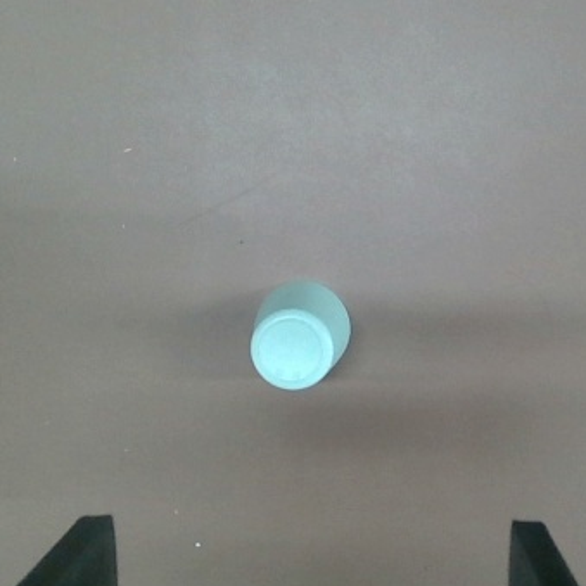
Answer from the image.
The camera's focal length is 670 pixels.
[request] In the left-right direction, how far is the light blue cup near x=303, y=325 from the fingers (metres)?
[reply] 0.027 metres left
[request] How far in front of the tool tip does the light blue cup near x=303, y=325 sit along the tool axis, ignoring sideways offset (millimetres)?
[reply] 285 millimetres
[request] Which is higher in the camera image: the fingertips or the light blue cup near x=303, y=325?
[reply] the light blue cup near x=303, y=325
